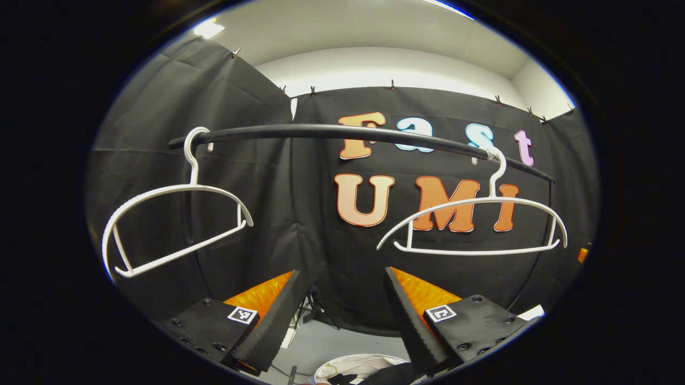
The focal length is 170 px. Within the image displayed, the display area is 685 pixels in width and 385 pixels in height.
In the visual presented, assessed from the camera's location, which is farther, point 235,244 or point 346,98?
point 346,98

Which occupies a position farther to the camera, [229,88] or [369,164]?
[369,164]

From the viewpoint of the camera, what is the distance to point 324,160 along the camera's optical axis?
1.10 m

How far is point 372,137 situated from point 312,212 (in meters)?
0.98

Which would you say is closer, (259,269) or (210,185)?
(210,185)

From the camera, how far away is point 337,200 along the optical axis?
1.06 metres

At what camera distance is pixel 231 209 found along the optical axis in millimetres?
623

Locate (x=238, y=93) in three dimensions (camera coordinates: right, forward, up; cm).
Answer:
(-52.1, 59.0, 58.4)

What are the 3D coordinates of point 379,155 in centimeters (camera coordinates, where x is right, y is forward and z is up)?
(21.4, 96.7, 27.1)

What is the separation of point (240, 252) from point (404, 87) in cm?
152.6

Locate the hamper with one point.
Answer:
[353,368]

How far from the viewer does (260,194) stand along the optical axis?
0.83m

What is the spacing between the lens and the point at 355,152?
3.333 feet

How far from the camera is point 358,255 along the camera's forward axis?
39.95 inches

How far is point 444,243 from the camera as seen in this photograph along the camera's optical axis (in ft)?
2.67

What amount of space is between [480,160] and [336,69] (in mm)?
1442

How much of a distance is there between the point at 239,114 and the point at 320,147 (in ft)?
1.96

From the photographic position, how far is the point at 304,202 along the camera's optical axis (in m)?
1.11
